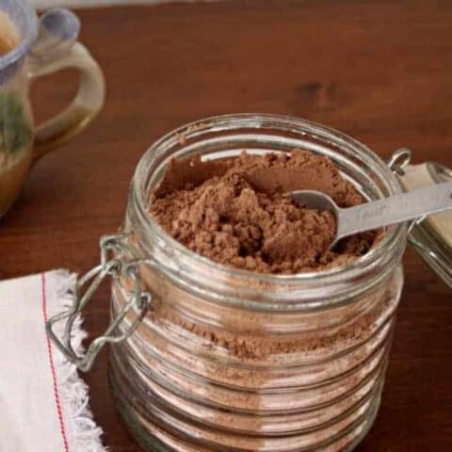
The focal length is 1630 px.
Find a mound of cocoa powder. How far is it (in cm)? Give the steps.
Pixel: (257, 212)
Endpoints: (152, 197), (376, 233)
Apparent size = √((376 - 152)² + (233 - 197)²) = 227 px
Real size ≈ 8.5 cm
Depth = focal length × real size / apparent size = 1630 × 8.5 / 227 = 61.0 cm
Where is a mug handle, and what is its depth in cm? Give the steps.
Pixel: (57, 59)
Endpoints: (61, 8), (67, 140)
Apparent size = √((67 - 61)² + (140 - 8)²) = 132 px
Real size ≈ 6.0 cm
Depth = focal length × real size / apparent size = 1630 × 6.0 / 132 = 74.1 cm
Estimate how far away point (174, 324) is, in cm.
60.0
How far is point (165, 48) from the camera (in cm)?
87.2
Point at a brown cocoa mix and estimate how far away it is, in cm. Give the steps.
Pixel: (247, 345)
Endpoints: (244, 153), (266, 449)
Apparent size = √((266 - 244)² + (449 - 153)²) = 297 px
Real size ≈ 11.1 cm
Depth = focal length × real size / apparent size = 1630 × 11.1 / 297 = 60.9 cm
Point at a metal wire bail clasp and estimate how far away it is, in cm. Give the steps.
Pixel: (86, 298)
Endpoints: (71, 362), (123, 234)
Apparent size = √((123 - 71)² + (362 - 234)²) = 138 px
Real size ≈ 5.1 cm
Depth = focal length × real size / apparent size = 1630 × 5.1 / 138 = 60.2 cm
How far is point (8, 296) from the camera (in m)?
0.693
